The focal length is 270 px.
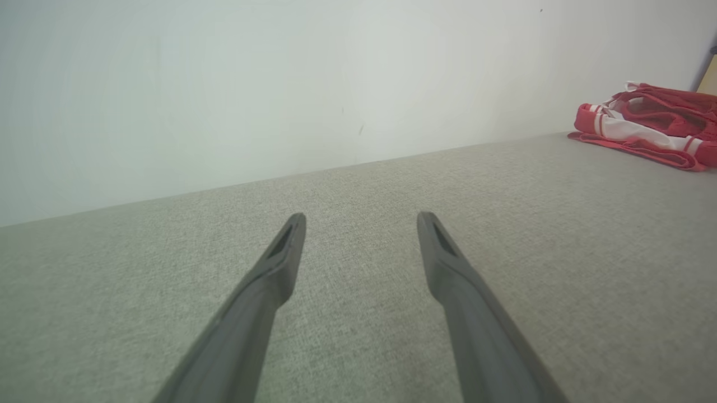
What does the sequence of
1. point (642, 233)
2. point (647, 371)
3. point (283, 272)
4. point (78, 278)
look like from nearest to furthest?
point (283, 272), point (647, 371), point (78, 278), point (642, 233)

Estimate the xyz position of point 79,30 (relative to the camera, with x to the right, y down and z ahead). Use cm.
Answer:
(-31.9, -20.9, 28.8)

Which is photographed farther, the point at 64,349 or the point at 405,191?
the point at 405,191

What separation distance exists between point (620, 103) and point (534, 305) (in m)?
0.43

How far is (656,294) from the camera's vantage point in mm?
140

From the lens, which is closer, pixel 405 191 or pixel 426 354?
pixel 426 354

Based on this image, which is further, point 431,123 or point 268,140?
point 431,123

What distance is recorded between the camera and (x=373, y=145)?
503 millimetres

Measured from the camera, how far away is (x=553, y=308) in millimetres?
134

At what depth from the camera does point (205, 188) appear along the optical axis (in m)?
0.42

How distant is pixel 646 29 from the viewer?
0.64 meters

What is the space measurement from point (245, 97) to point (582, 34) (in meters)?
0.73

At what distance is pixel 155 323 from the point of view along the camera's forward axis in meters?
0.13

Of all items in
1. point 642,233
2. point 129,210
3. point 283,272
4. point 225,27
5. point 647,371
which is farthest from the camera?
point 225,27

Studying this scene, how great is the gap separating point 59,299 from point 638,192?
0.45m

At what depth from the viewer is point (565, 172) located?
0.29 m

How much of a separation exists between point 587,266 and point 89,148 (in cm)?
53.2

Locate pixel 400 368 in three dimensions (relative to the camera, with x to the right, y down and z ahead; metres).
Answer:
(0.017, 0.063, 0.109)

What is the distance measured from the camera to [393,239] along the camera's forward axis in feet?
0.59

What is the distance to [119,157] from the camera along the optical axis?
356 millimetres

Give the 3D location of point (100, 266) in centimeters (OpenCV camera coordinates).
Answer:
(-16.1, 3.4, 16.3)

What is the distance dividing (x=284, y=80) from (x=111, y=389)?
0.40 metres

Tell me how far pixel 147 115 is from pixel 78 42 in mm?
100
